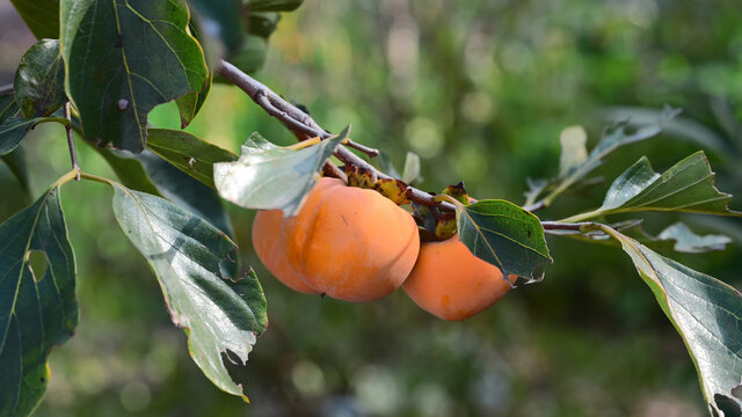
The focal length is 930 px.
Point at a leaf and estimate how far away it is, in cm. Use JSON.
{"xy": [195, 283], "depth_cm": 38.6}
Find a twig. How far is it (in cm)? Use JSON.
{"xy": [311, 127], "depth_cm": 41.7}
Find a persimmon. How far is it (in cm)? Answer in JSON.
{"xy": [350, 242], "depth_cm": 40.9}
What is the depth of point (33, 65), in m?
0.402
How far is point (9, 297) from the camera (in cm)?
36.5
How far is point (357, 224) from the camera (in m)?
0.408
